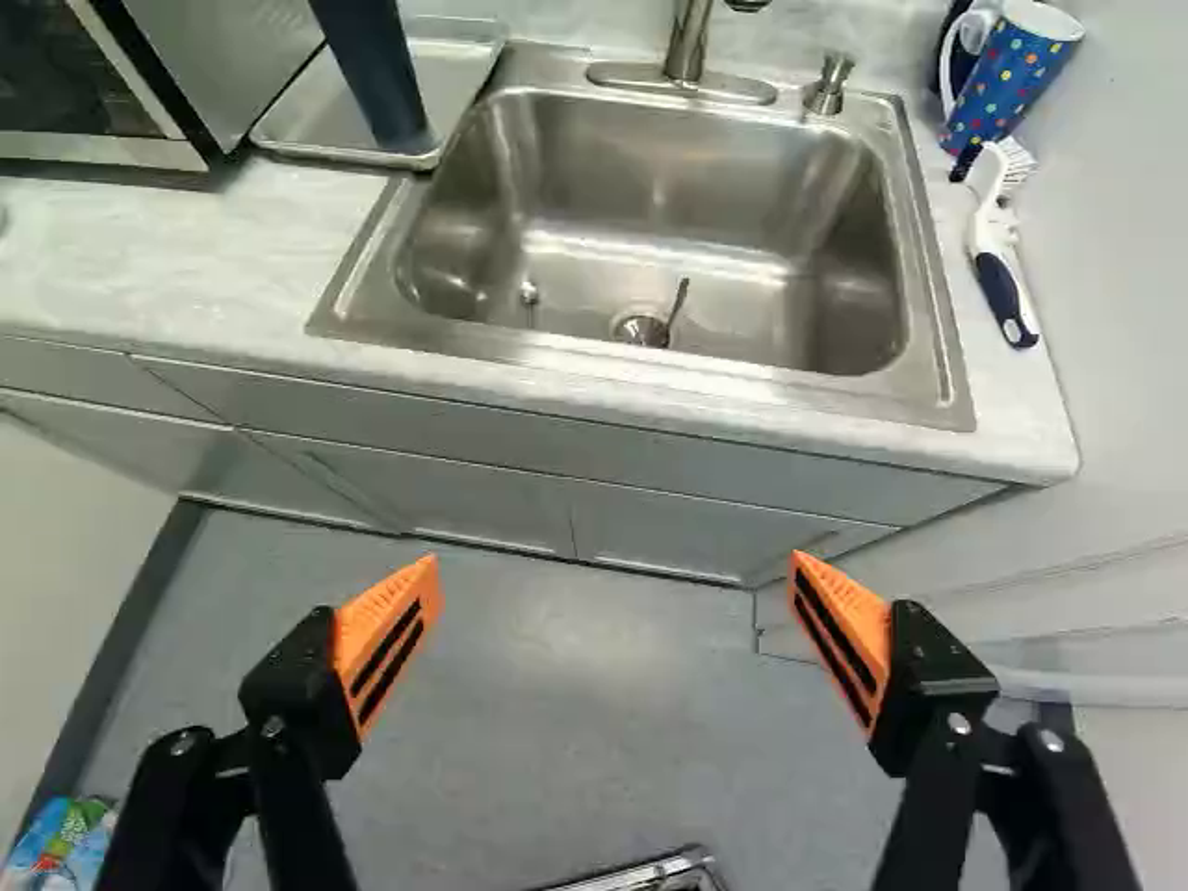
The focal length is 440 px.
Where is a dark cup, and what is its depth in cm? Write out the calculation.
Location: (374, 71)
Opposite edges: (348, 82), (412, 64)
Size in the image = sqrt((412 - 348)^2 + (82 - 64)^2) = 66 px
Actual size ≈ 6.6 cm
Distance = focal length * actual size / size in the image = 440 * 6.6 / 66 = 44.0 cm
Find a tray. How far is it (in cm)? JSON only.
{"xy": [450, 78], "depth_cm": 54.2}
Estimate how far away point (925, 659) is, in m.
0.108
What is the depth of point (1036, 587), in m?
0.364
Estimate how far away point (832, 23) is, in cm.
54.0
